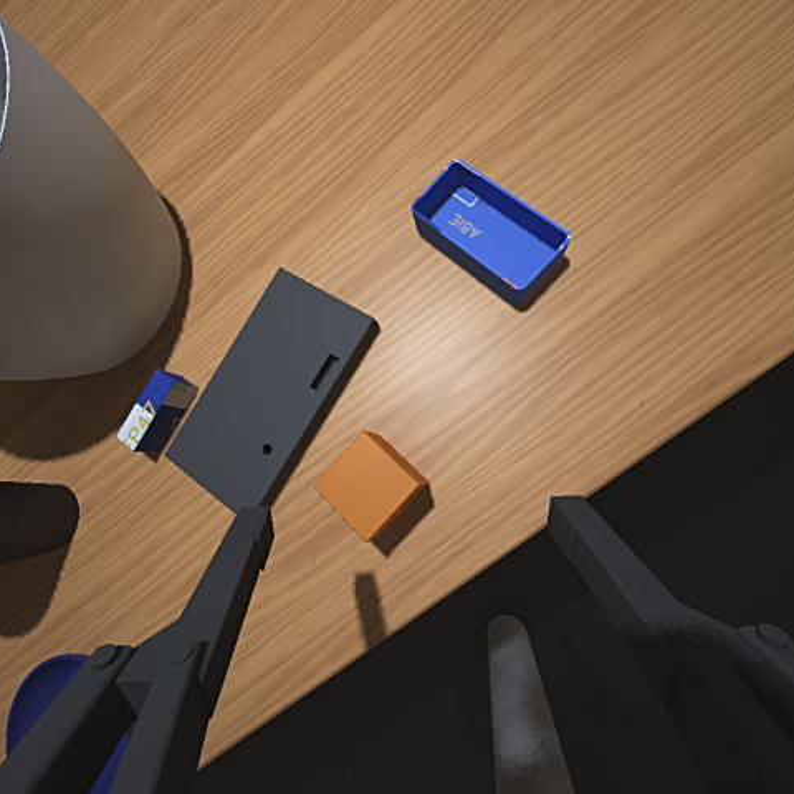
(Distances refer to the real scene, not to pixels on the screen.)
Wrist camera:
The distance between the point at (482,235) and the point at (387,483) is 16 centimetres.
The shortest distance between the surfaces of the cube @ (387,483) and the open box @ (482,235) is 11 centimetres.
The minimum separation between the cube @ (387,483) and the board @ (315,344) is 3 centimetres.
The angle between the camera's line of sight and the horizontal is 76°.
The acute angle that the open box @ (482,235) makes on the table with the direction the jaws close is 47°.
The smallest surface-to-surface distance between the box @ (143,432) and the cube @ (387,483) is 12 centimetres.
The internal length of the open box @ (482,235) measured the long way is 8 centimetres.
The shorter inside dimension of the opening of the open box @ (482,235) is 4 centimetres.
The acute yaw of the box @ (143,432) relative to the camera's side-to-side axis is 59°.
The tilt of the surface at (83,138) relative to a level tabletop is 87°.
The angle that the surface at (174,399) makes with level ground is 89°.
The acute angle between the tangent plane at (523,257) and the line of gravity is 90°.
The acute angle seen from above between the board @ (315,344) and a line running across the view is 58°.
